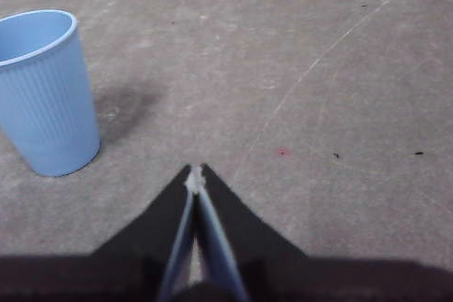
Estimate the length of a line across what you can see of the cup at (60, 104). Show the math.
Physical span ≈ 12.1 cm
Edge pixels: (0, 19), (95, 154)
Span in the image = √((95 - 0)² + (154 - 19)²) = 165 px
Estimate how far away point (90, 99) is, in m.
0.307
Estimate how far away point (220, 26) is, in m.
0.489
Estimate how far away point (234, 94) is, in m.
0.370
